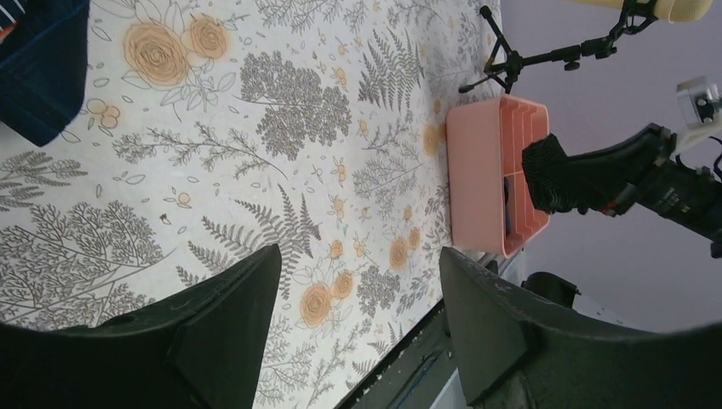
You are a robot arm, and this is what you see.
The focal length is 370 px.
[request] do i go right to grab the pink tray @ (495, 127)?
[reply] yes
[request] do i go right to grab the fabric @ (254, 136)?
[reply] no
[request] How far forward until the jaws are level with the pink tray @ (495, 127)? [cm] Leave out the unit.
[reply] 32.7
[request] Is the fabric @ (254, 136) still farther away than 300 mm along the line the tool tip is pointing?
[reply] no
